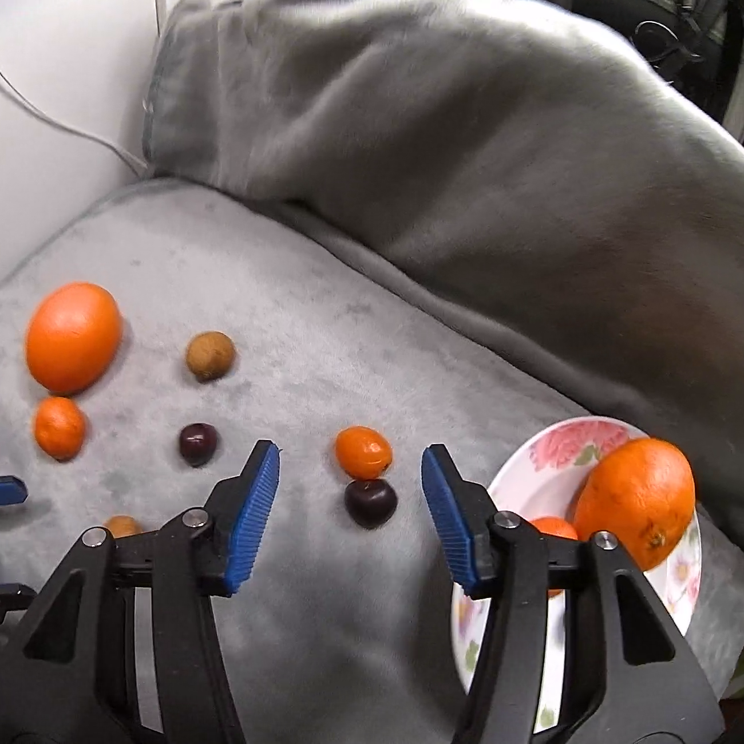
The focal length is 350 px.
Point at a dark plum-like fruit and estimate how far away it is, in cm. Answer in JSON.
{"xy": [371, 502], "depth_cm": 14.7}
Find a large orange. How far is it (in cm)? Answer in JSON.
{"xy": [75, 327], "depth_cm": 16.0}
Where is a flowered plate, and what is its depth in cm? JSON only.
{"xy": [539, 481], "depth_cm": 15.2}
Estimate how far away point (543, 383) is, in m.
0.208
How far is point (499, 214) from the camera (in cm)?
16.5
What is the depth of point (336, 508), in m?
0.161
